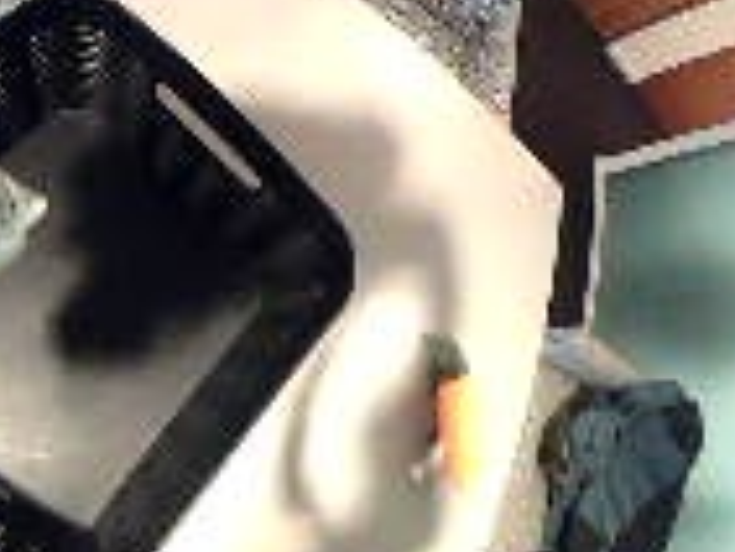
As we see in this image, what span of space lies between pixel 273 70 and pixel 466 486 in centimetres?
53.5

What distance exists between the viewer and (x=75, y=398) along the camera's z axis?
0.812ft

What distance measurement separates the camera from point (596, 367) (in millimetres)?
1142

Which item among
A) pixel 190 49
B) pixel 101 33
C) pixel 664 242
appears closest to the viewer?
pixel 101 33

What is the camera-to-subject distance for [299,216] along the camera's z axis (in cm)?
26.9

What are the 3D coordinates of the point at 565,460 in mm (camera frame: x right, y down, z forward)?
(611, 531, 1036)

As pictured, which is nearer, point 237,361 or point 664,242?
point 237,361

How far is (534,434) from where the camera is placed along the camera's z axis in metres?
1.091

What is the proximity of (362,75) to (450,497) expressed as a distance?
55.6 cm

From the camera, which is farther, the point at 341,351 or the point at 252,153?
the point at 341,351

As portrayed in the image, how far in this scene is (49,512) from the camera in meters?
0.215

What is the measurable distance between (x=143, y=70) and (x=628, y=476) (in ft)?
5.232

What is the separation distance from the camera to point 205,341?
318mm

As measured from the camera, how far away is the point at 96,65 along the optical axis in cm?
23.9

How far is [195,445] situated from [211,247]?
17.9 cm

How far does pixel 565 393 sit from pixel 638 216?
1.672 metres

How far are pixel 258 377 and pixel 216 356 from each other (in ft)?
0.328

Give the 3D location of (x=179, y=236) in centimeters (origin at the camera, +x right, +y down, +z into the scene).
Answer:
(-16.3, -3.8, 31.9)

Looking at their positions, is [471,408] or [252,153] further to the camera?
[471,408]

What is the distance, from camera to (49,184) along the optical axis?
25.8cm

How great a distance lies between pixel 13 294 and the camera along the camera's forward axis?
0.230 metres

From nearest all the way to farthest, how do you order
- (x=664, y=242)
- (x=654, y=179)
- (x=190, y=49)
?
(x=190, y=49) → (x=664, y=242) → (x=654, y=179)

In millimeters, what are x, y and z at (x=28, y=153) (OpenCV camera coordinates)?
(-279, -114, 249)
